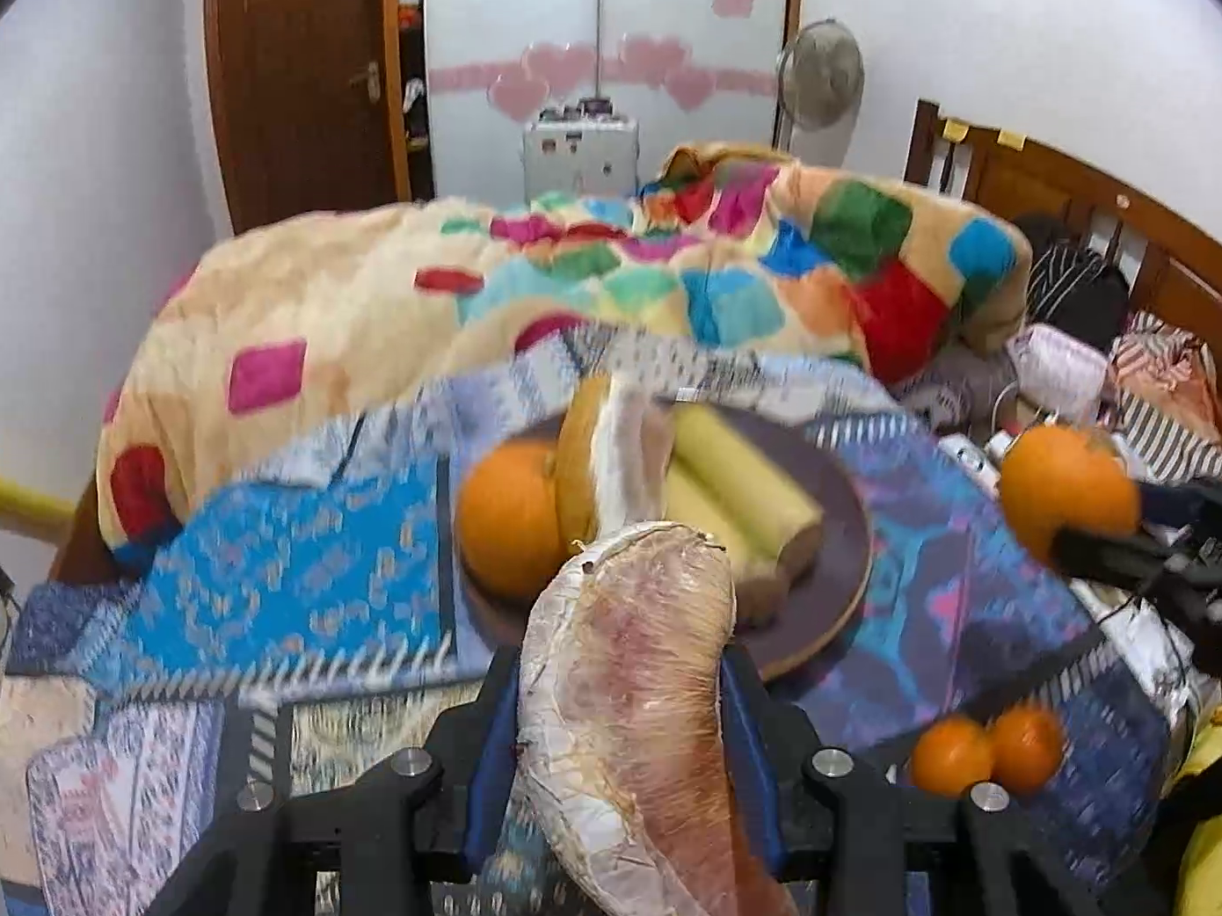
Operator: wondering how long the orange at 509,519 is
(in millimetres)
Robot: 65
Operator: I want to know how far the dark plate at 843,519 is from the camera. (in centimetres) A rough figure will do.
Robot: 25
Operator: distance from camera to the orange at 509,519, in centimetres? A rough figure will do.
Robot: 19
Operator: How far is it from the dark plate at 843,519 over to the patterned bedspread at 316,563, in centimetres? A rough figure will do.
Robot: 27
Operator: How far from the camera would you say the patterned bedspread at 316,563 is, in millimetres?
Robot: 246
